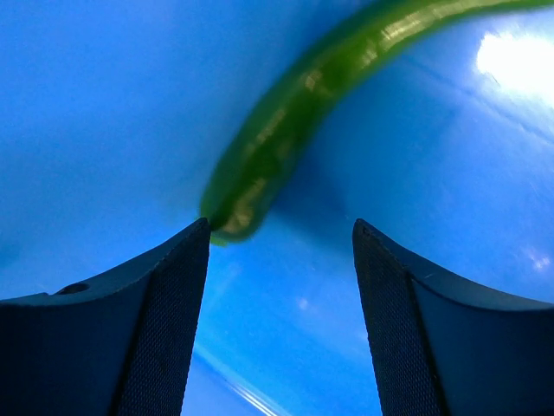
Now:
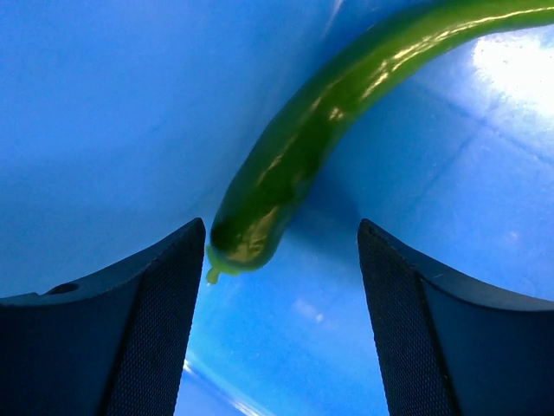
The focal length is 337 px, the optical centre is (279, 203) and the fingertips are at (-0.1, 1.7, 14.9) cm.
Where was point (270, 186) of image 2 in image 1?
[259, 159]
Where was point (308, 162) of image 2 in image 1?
[295, 138]
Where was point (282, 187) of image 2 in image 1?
[271, 160]
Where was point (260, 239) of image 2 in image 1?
[248, 211]
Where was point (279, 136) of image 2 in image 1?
[267, 112]
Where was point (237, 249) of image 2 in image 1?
[225, 221]
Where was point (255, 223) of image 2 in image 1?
[243, 195]
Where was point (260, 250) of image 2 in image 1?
[247, 222]
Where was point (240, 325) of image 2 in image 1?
[234, 306]
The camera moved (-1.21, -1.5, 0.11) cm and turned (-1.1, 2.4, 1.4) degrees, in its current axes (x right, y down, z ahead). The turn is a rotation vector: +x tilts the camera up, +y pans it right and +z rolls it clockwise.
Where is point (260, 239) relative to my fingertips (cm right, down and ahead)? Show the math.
In image 1: (248, 211)
Lens distortion: small
Corrected for the turn = (248, 211) rotated by (1.1, -2.4, -1.4) degrees = (234, 205)
Disparity in y = 205 - 239 = -34 px
Pixels from centre = 205 - 203 = 2 px
Depth = (focal length · move down - pixels from centre · move ahead) / disparity = (337 · (-1.5) - 2 · 0.11) / (-34) = (-505.5 - 0.22) / (-34) = -505.72 / (-34) = 14.9 cm
Right of the camera = (x - centre x) · depth / focal length = (260 - 279) · 14.9 / 337 = -0.8 cm
Down from the camera = (y - centre y) · depth / focal length = (239 - 203) · 14.9 / 337 = 1.6 cm
Offset = (right, down, depth) - fingertips = (-0.8, 1.6, 14.9) - (-0.1, 1.7, 14.9) = (-0.7, -0.1, 0.0) cm
Between the fingers? yes
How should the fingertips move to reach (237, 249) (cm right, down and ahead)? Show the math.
In image 1: (225, 221)
Lens distortion: small
Corrected for the turn = (225, 221) rotated by (1.1, -2.4, -1.4) degrees = (211, 216)
Disparity in y = 216 - 249 = -33 px
Pixels from centre = 216 - 203 = 13 px
Depth = (focal length · move down - pixels from centre · move ahead) / disparity = (337 · (-1.5) - 13 · 0.11) / (-33) = (-505.5 - 1.43) / (-33) = -506.93 / (-33) = 15.4 cm
Right of the camera = (x - centre x) · depth / focal length = (237 - 279) · 15.4 / 337 = -1.9 cm
Down from the camera = (y - centre y) · depth / focal length = (249 - 203) · 15.4 / 337 = 2.1 cm
Offset = (right, down, depth) - fingertips = (-1.9, 2.1, 15.4) - (-0.1, 1.7, 14.9) = (-1.8, 0.4, 0.5) cm
Between the fingers? yes
